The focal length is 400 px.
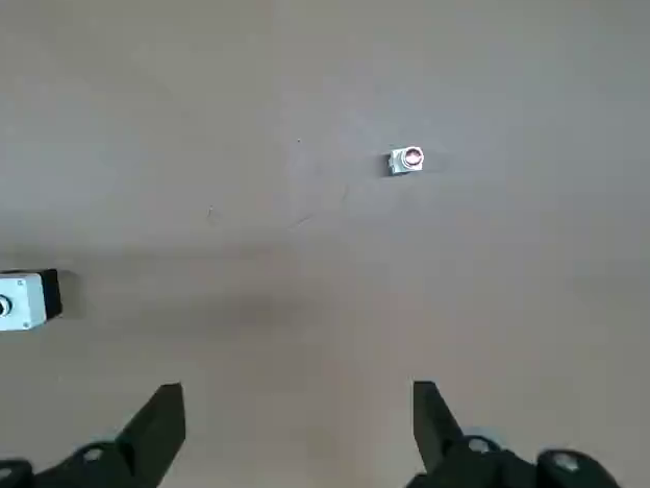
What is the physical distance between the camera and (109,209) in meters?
0.589

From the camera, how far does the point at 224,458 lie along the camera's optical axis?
63.5cm

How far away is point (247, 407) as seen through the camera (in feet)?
2.045

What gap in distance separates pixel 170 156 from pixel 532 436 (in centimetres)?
69.9

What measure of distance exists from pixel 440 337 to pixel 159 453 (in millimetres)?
545

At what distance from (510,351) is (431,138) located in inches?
13.57

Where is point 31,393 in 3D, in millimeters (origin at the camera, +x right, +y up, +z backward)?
(-456, -233, -621)

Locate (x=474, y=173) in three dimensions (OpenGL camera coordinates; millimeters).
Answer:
(217, 102, -583)

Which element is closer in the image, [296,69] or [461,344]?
[296,69]

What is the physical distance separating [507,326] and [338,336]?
0.846 feet

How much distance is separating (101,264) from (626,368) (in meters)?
0.815

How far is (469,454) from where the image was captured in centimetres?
9.3

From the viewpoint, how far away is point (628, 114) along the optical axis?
1.871 ft

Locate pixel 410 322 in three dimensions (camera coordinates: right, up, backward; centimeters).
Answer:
(13.0, -11.9, -60.9)

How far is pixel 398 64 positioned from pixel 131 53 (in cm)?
37.4

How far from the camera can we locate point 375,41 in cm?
55.9

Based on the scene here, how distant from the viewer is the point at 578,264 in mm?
599

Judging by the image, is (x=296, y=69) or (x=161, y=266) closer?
(x=296, y=69)

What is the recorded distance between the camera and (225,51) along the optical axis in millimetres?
561

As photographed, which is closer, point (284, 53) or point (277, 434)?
point (284, 53)

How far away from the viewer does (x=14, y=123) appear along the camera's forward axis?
0.573m
